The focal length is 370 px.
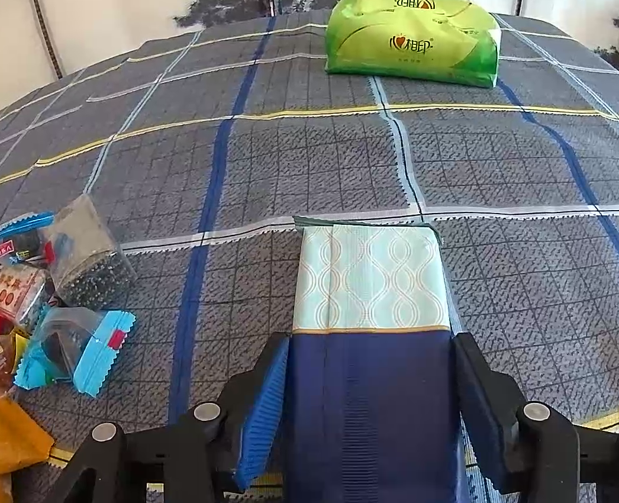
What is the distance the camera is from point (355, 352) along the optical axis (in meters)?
0.109

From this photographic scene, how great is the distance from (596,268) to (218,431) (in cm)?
16.5

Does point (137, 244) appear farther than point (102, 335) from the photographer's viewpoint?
Yes

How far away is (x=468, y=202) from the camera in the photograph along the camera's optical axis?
0.164 metres

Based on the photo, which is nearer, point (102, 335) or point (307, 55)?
point (102, 335)

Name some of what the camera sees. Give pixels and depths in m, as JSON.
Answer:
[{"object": "navy-and-pale-blue packet", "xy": [373, 350], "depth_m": 0.108}, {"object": "green tissue pack", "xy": [415, 35], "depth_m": 0.223}]

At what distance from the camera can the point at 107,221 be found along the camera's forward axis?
191 millimetres

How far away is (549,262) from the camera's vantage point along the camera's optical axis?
0.446 feet

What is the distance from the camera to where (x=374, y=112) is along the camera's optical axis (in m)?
0.223

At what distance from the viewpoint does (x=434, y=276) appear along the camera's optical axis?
12.1cm

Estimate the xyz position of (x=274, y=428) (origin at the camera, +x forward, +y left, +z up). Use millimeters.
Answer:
(91, 11, -48)

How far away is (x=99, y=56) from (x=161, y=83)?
458 mm

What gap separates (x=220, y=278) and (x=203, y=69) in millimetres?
260

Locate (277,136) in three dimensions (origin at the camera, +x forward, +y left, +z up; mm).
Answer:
(217, 21, 70)

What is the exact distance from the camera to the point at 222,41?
14.73 inches

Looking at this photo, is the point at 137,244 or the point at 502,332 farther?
the point at 137,244

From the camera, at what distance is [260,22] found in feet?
1.338

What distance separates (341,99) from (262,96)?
6.2cm
